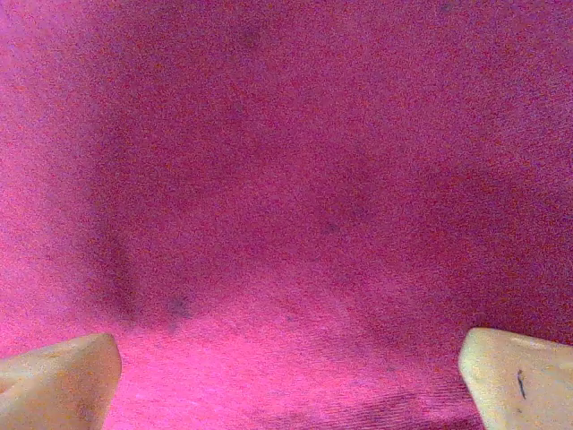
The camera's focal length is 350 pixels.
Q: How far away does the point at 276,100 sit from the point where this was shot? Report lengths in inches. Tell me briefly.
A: The point at 276,100 is at a depth of 3.4 in.
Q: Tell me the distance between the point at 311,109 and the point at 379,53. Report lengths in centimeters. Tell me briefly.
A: The distance from the point at 311,109 to the point at 379,53 is 2.0 cm.
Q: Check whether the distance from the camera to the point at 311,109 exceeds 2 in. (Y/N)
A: Y
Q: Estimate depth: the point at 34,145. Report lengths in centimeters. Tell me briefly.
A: Along the camera's viewing axis, the point at 34,145 is 9.8 cm out.
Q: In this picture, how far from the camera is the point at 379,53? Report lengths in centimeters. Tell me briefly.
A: Seen from the camera, the point at 379,53 lies at a depth of 7.9 cm.
